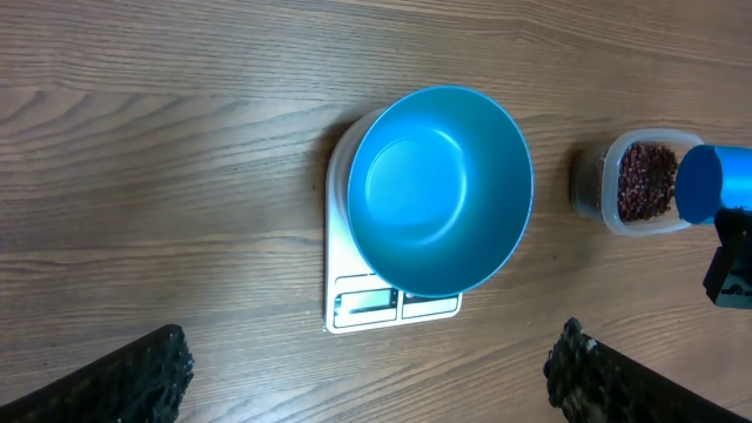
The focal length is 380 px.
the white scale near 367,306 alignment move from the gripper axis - left: 10 mm and down: 180 mm
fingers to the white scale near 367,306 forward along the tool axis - 231 mm
